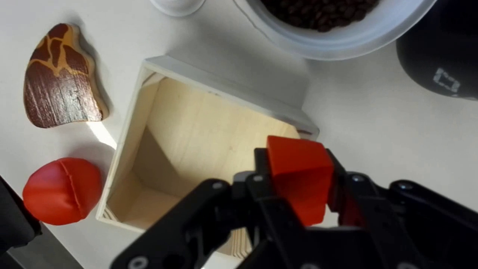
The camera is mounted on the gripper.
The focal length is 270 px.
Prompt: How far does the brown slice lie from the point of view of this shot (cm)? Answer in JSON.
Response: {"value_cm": 22.9}

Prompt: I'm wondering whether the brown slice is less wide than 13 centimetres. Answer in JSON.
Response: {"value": true}

